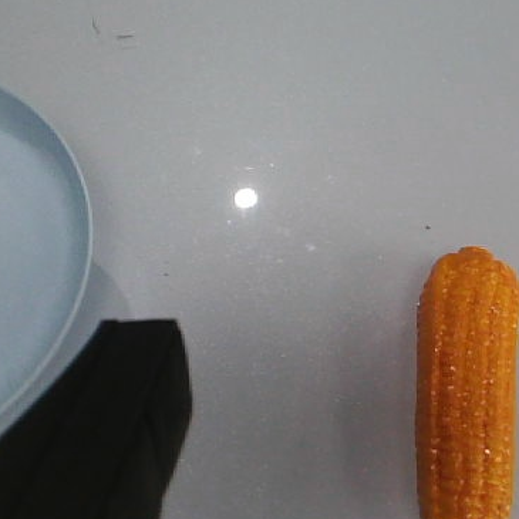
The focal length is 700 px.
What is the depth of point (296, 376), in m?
0.340
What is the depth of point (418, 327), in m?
0.318
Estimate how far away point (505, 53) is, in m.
0.450
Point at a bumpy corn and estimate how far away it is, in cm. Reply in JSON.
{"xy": [467, 388], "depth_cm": 28.9}
